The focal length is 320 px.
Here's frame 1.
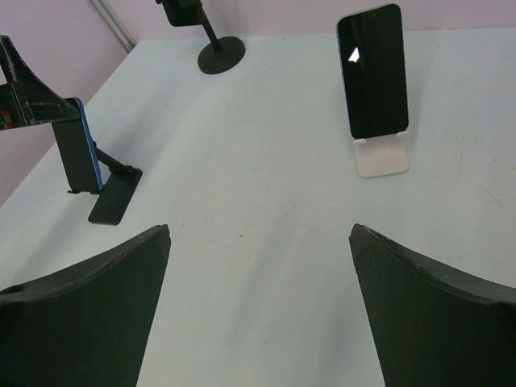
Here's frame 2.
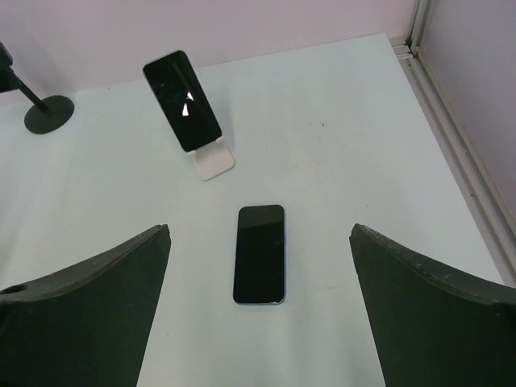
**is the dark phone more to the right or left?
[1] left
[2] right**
[1] left

